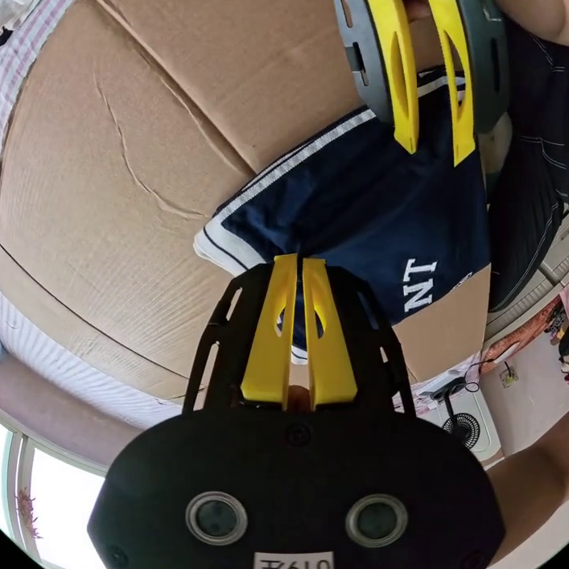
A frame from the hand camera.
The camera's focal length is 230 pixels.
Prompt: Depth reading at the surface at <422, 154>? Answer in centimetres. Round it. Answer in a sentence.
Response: Relative to the camera, the surface at <422, 154> sits at a depth of 21 cm.

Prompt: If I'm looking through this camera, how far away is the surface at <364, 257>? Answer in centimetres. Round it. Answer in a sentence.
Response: The camera sees the surface at <364, 257> at a depth of 32 cm.

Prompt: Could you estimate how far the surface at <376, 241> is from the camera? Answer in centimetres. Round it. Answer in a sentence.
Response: The camera sees the surface at <376, 241> at a depth of 29 cm.

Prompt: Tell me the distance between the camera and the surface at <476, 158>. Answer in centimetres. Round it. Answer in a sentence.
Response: The surface at <476, 158> appears at a camera distance of 20 cm.

